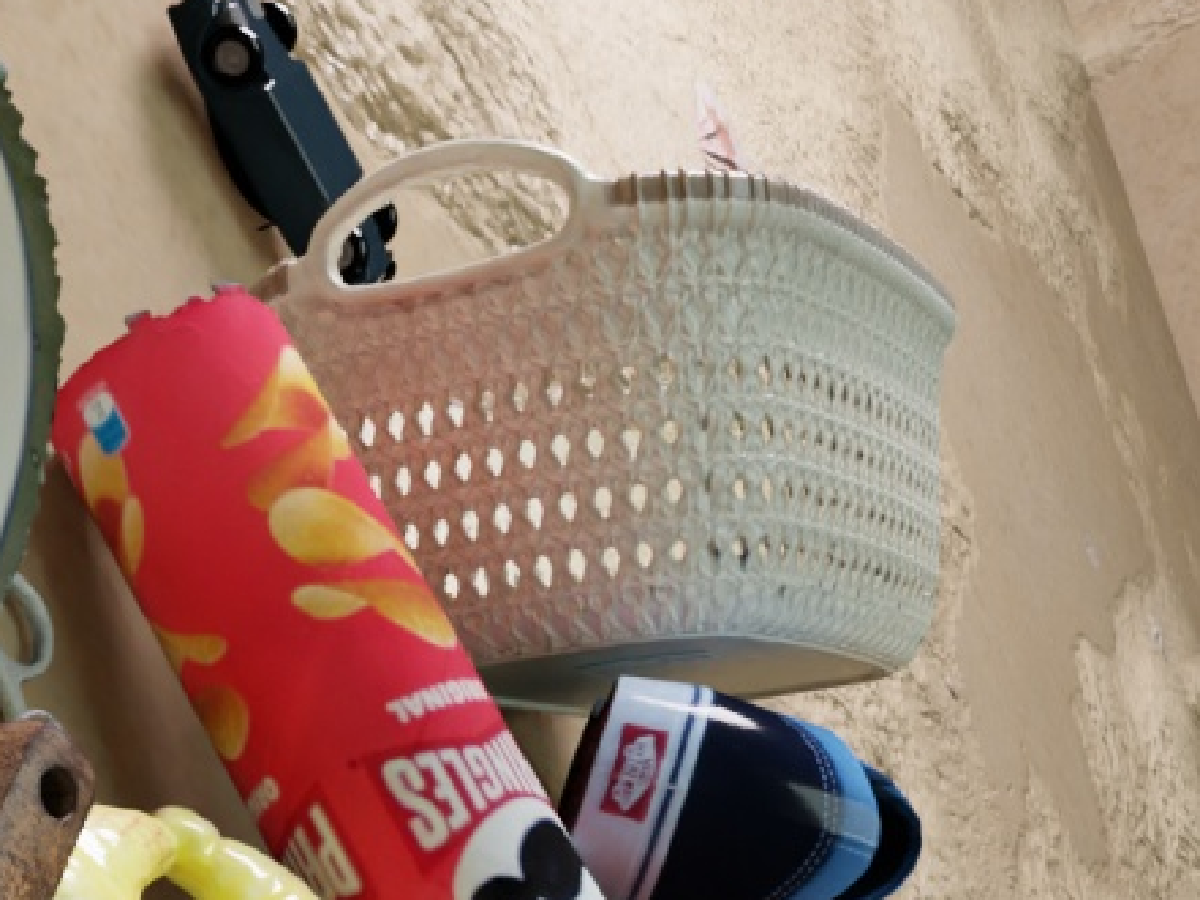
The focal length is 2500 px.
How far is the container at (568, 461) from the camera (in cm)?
78.3
